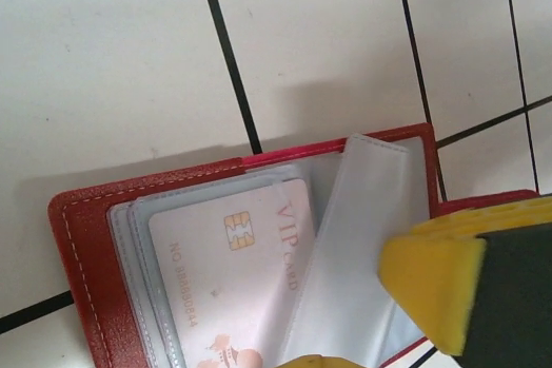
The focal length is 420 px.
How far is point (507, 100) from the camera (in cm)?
25.2
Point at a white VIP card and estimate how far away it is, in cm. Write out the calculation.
Location: (233, 252)
Edges: (170, 308), (304, 275)
Span in pixels = √((304 - 170)² + (308 - 275)²) = 138 px
Actual span ≈ 4.6 cm
Distance = focal length × actual span / span in pixels = 420 × 4.6 / 138 = 14.0 cm
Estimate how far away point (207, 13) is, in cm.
13.7
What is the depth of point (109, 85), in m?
0.12
